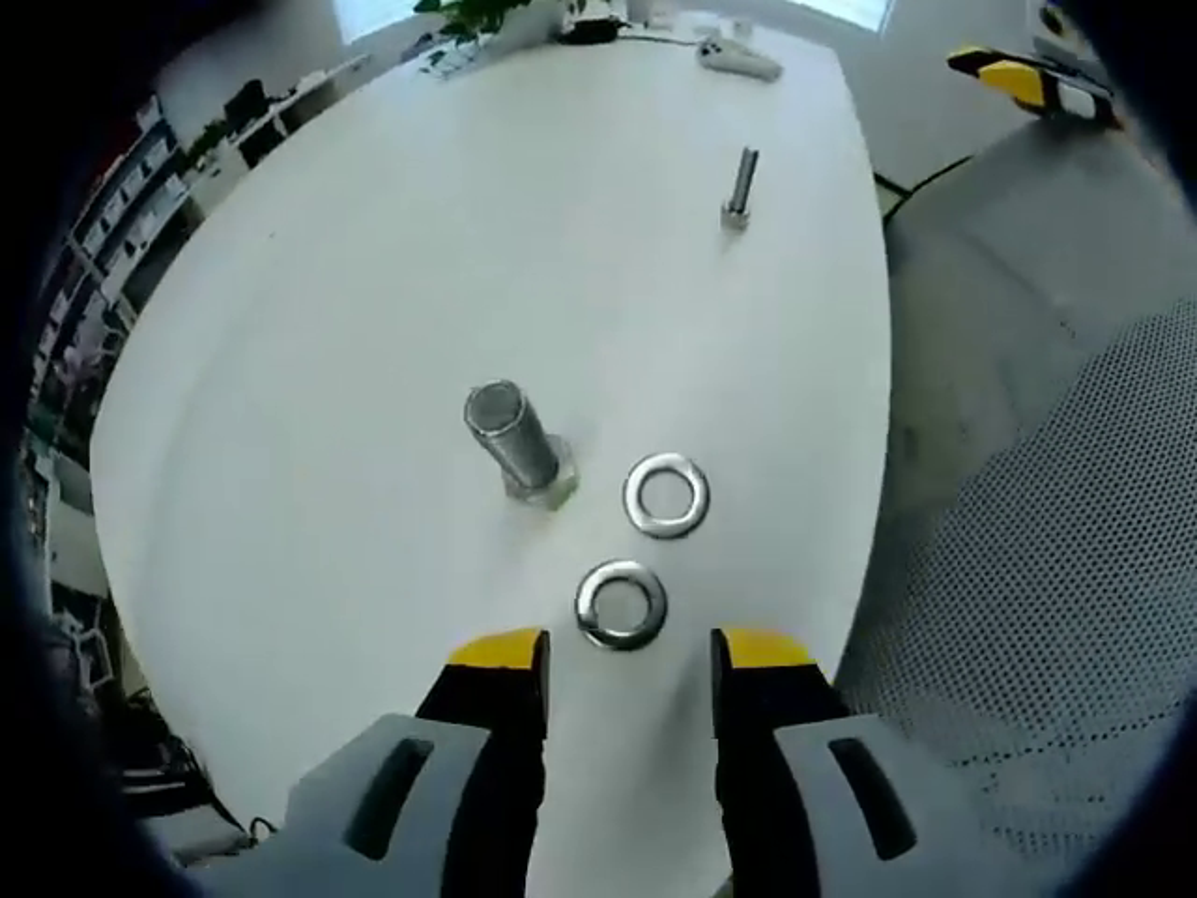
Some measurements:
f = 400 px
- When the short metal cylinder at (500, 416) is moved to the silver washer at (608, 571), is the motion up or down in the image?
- Down.
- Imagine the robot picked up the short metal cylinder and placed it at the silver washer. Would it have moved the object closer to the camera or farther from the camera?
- Farther.
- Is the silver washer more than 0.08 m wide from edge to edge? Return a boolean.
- False
